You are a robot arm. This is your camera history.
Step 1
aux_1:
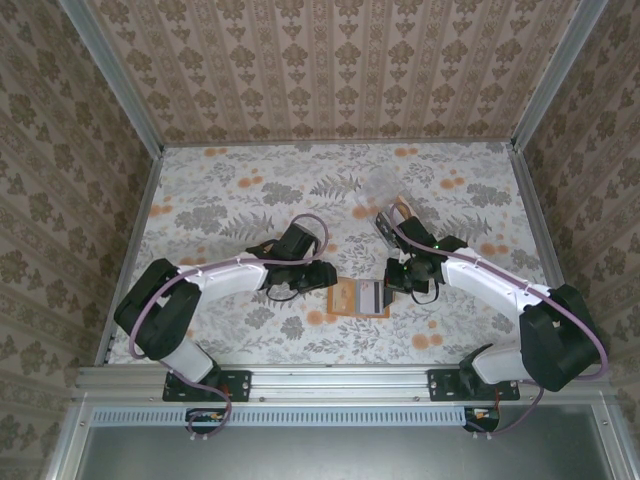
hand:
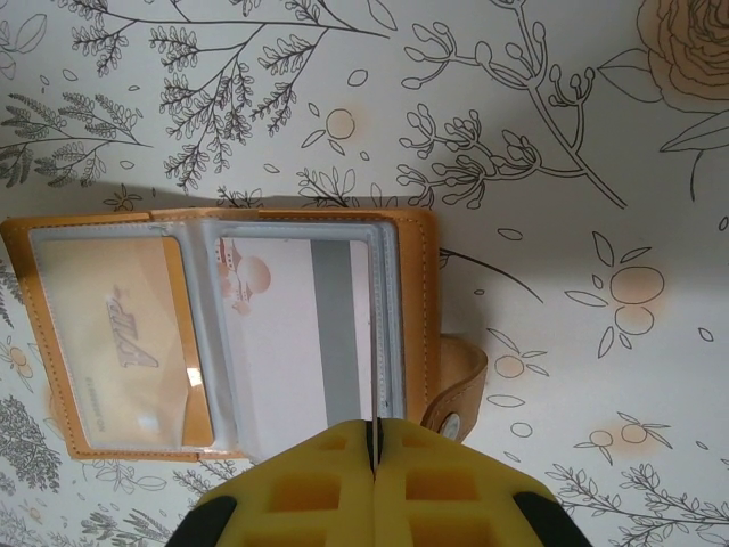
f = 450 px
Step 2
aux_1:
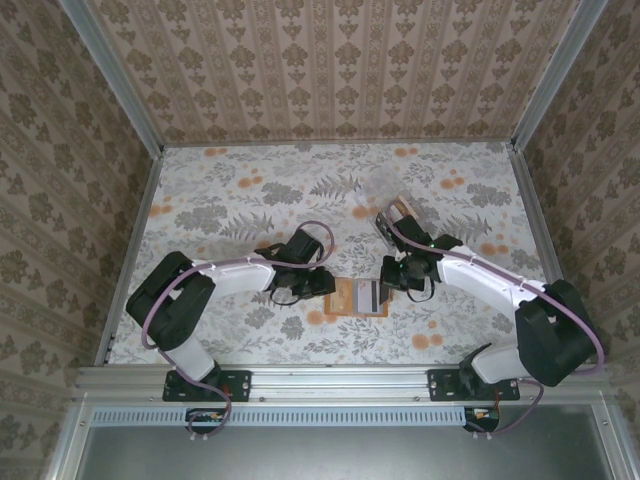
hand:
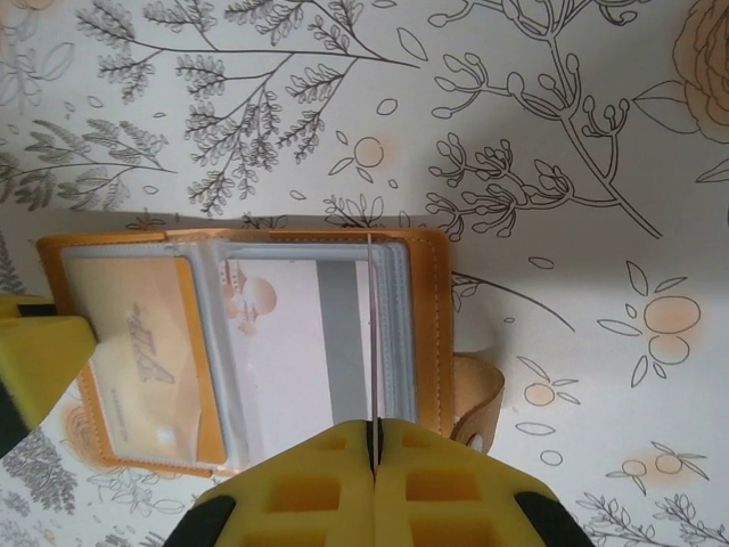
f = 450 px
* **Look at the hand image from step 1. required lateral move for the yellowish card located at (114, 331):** Left.
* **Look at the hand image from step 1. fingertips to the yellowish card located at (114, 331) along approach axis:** 7.3 centimeters.
